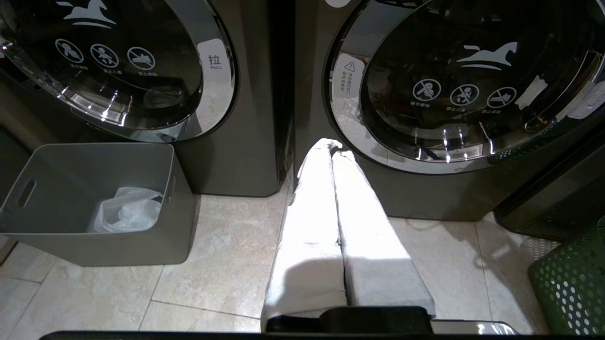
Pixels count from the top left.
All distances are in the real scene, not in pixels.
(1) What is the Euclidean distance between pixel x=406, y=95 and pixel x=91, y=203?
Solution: 1017 millimetres
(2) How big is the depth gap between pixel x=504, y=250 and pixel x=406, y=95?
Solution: 396 millimetres
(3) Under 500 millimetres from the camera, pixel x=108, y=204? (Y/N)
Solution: N
